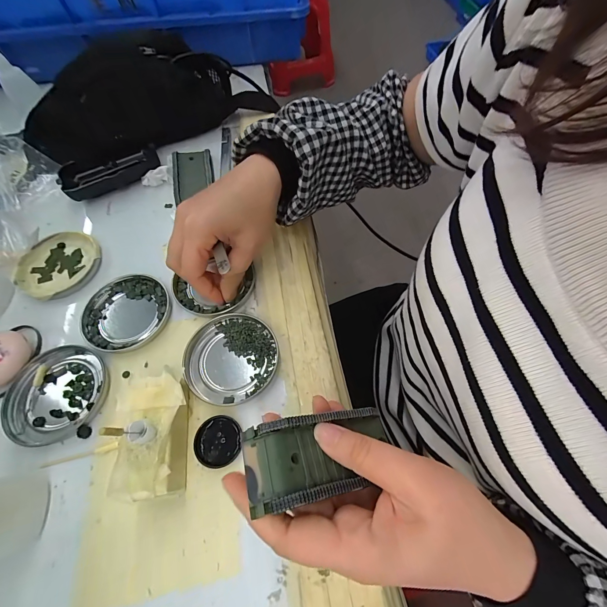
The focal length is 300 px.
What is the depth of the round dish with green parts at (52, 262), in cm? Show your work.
Edges: (16, 265), (100, 265)
True size ≈ 8.6 cm
Apparent size = 100 − 16 = 84 px
Depth = focal length × true size / apparent size = 300 × 8.6 / 84 = 30.7 cm
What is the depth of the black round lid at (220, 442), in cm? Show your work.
Edges: (217, 415), (217, 468)
True size ≈ 4.1 cm
Apparent size = 468 − 415 = 53 px
Depth = focal length × true size / apparent size = 300 × 4.1 / 53 = 23.2 cm
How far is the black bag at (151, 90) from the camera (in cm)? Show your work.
Edges: (24, 141), (245, 75)
True size ≈ 29.2 cm
Apparent size = √((245 − 24)² + (141 − 75)²) = 231 px
Depth = focal length × true size / apparent size = 300 × 29.2 / 231 = 37.9 cm
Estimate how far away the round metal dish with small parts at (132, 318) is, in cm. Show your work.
Edges: (82, 313), (171, 313)
True size ≈ 8.4 cm
Apparent size = 171 − 82 = 89 px
Depth = focal length × true size / apparent size = 300 × 8.4 / 89 = 28.3 cm
